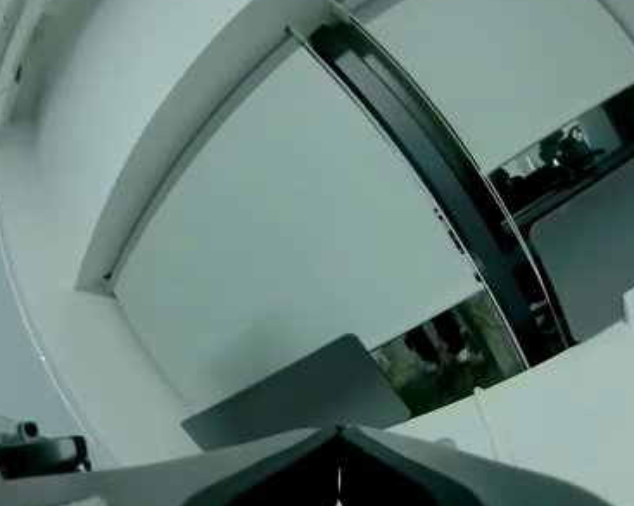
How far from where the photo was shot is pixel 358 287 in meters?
0.64

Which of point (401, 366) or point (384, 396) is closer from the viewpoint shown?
point (384, 396)

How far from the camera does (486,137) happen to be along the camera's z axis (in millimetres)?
536

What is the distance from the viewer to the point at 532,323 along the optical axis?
0.53m

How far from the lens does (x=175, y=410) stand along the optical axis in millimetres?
974

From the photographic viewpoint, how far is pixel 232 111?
2.375ft

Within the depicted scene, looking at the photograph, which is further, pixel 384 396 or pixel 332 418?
pixel 332 418

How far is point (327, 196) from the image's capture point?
649mm

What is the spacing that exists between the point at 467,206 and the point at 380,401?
20.02 inches

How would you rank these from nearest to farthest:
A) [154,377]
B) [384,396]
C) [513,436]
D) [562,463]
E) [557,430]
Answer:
[562,463] < [557,430] < [513,436] < [384,396] < [154,377]

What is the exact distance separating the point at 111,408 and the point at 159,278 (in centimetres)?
57.4

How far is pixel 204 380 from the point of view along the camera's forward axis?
916mm

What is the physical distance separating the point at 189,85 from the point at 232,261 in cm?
50.6

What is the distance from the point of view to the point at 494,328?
56.3cm

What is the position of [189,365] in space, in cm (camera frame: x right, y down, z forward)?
(-52.1, 42.8, 93.6)

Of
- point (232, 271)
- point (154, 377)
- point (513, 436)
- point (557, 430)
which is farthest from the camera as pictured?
point (154, 377)

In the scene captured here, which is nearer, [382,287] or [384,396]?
[384,396]

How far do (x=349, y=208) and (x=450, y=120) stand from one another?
12.86 inches

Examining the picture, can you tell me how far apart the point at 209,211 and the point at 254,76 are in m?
0.41

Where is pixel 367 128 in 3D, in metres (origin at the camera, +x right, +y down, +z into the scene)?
(0.112, -0.297, 0.598)

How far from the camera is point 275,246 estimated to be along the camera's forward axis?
2.353ft

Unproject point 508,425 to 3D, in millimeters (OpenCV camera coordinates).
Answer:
(298, 261, 284)

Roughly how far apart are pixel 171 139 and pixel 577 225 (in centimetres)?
100.3
